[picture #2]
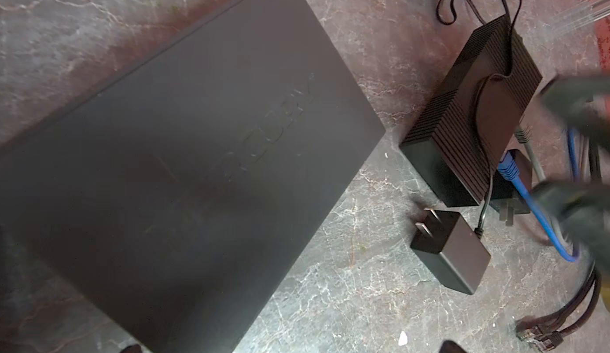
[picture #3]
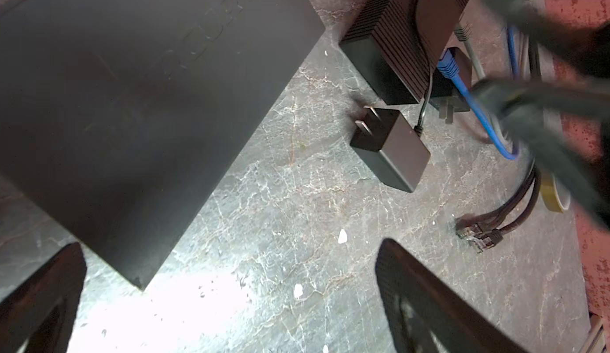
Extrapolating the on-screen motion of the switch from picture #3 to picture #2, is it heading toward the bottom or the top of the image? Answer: The bottom
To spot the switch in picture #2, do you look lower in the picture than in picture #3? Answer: Yes
